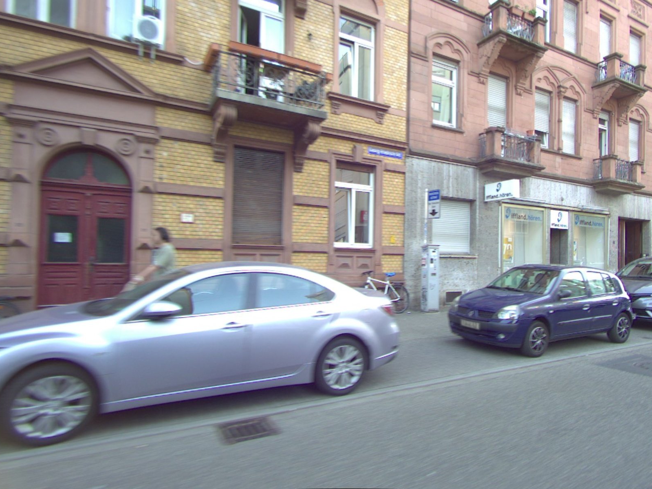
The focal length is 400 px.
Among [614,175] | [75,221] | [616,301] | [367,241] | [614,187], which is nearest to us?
[616,301]

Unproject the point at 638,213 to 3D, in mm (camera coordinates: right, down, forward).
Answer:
(13135, -1248, 16130)

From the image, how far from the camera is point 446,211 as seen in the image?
11842 mm

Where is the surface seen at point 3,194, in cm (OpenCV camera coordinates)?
(-549, -81, 721)

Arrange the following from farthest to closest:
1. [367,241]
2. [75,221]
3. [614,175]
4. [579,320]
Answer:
[614,175] → [367,241] → [75,221] → [579,320]

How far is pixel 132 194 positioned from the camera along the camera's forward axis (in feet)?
26.4

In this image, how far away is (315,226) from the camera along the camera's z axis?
970 centimetres

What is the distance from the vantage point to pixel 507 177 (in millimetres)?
11224

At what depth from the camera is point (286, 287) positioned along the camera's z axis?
5.64m

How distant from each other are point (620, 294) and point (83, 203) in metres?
10.4

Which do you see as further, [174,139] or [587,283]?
[174,139]

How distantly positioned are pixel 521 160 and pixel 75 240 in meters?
11.7

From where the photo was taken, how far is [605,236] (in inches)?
593

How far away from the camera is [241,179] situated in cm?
913

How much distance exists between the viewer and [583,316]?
6798 millimetres

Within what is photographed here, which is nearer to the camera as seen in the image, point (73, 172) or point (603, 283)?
point (603, 283)

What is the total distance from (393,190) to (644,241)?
43.5 feet

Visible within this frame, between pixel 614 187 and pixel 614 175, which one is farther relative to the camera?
pixel 614 175

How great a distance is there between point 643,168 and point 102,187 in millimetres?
19748

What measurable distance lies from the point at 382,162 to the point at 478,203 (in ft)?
11.9

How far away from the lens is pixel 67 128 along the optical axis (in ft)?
24.9

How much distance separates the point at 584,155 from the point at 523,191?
3873 millimetres

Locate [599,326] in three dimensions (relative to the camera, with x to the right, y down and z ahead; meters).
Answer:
(5.11, 1.47, 7.20)
